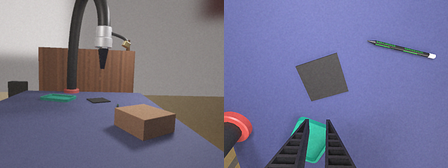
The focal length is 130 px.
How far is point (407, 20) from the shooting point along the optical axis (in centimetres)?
23.8

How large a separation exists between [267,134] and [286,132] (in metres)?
0.052

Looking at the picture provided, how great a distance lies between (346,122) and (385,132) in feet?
0.360

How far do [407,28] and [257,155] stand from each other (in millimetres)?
509

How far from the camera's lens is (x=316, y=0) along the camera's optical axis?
0.216 meters

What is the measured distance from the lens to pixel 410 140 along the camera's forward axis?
37.0cm

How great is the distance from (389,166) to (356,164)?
0.104 m

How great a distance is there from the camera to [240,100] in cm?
29.6

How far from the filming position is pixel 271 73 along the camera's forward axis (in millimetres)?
269

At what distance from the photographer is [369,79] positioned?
284mm

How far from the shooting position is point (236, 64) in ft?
0.843

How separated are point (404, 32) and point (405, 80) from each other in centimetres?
9.8

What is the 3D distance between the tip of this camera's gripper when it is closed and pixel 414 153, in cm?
38.7

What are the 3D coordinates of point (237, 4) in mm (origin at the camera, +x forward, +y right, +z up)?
(212, -170, 137)

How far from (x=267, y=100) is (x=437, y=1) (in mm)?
379

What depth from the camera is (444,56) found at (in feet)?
0.885

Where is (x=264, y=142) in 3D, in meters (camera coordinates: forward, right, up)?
(0.361, -0.205, -0.169)

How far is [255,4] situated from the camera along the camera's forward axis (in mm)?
214

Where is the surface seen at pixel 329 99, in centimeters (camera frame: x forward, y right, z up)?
(30.4, -1.6, -3.6)
